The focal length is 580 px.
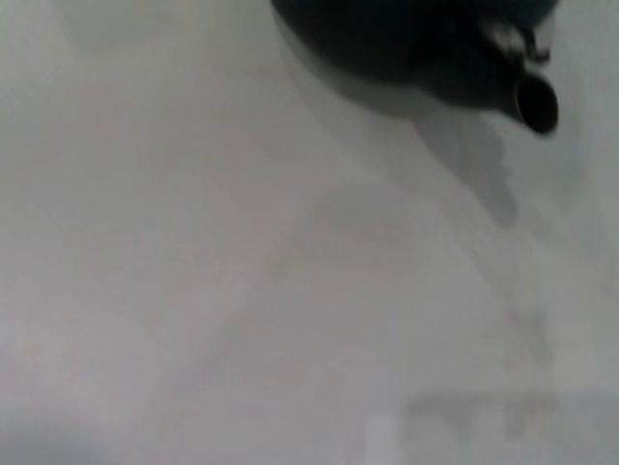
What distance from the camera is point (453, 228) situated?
0.844ft

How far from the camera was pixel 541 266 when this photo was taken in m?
0.259

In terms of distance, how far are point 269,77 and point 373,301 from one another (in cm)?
11.0

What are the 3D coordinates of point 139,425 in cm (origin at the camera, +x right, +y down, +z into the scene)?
(-6.4, 6.9, 21.4)

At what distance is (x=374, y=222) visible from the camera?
0.252 m

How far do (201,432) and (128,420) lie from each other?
0.087ft

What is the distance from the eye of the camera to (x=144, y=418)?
215mm

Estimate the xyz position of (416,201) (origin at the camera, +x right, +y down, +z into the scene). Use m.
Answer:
(0.044, -0.014, 0.258)

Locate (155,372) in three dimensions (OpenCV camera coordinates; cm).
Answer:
(-6.0, 5.2, 21.9)

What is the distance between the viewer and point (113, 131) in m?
0.243

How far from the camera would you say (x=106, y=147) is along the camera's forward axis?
241 mm

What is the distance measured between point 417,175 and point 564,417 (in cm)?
11.7

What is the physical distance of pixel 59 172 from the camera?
23.5 centimetres

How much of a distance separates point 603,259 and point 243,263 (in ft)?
0.526

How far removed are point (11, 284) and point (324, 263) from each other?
4.69 inches

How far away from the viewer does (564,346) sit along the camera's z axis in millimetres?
250

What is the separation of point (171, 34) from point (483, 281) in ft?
0.569

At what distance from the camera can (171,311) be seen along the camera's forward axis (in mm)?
227
